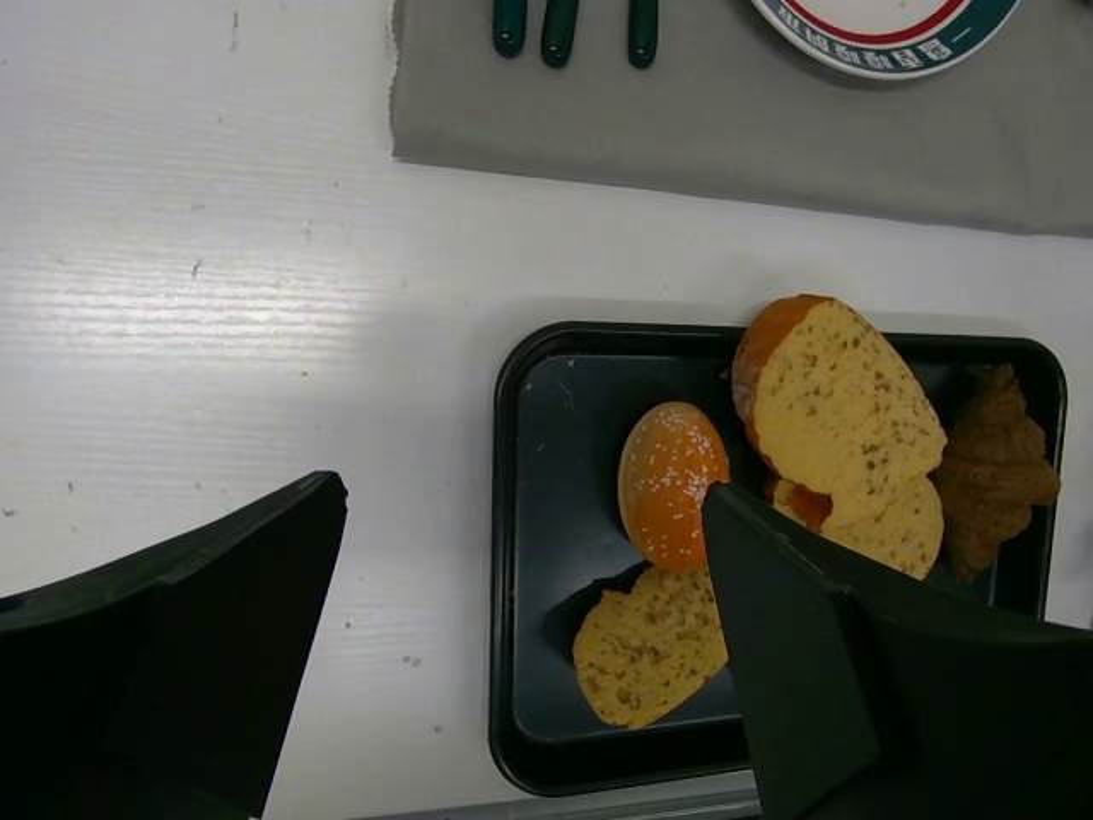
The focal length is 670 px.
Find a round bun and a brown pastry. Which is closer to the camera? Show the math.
Round bun: pixel (673, 453), depth ~ 31.5 cm
Brown pastry: pixel (996, 474), depth ~ 35.9 cm
Compare the depths: 31.5 < 35.9
Closer: round bun
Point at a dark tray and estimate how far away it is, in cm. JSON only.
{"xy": [578, 383], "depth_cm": 34.1}
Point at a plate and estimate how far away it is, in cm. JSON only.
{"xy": [866, 38], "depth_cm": 34.1}
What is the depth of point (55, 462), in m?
0.289
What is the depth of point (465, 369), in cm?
32.7
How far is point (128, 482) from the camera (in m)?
0.297
